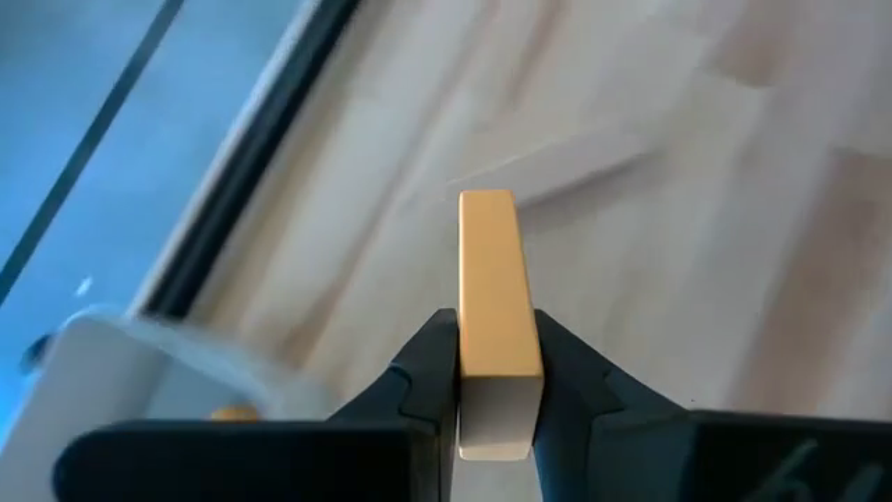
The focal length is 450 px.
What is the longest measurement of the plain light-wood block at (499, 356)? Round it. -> approx. 3 inches
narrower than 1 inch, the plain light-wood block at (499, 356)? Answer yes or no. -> yes
